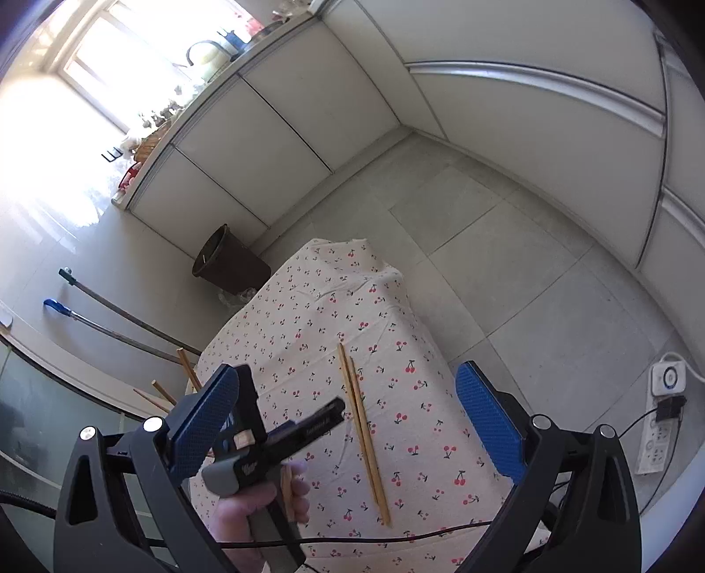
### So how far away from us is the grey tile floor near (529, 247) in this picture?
55.4 cm.

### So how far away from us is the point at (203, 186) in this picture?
101.9 cm.

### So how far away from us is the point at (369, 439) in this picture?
30.2 cm.

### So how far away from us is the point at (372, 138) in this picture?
109.8 cm.

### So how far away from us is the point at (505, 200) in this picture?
65.7 cm.

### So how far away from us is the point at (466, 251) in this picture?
66.6 cm.

